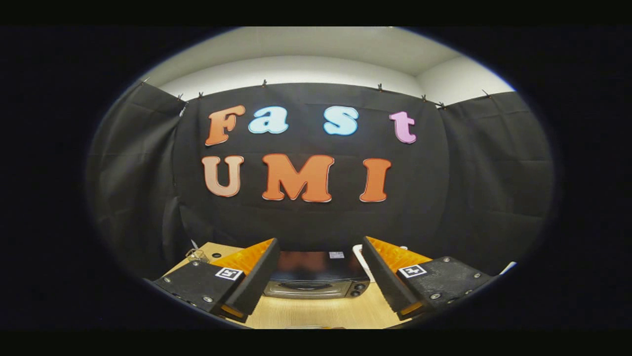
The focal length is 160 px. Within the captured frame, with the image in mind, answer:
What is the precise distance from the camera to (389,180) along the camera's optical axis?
39.43 inches

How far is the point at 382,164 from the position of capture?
39.02 inches

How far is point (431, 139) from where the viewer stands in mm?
1024

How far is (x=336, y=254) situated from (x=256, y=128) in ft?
3.206

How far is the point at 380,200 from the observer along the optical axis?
1.006 meters

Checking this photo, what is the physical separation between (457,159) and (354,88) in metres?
1.049

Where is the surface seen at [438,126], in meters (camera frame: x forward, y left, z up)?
(1.032, -1.018, 0.578)

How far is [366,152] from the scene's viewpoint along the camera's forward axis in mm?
988

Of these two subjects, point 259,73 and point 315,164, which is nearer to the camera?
point 315,164

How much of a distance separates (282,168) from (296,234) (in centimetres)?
48.4

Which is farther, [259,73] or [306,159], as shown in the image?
[259,73]

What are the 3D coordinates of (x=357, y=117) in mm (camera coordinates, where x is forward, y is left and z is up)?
(974, -244, 510)

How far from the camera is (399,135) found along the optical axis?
0.997 meters

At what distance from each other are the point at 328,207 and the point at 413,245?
789 mm

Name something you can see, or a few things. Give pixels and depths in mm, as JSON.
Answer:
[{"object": "toaster oven", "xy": [316, 279], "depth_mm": 494}]

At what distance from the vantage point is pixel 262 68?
4.362 ft

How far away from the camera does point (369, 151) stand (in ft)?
3.243
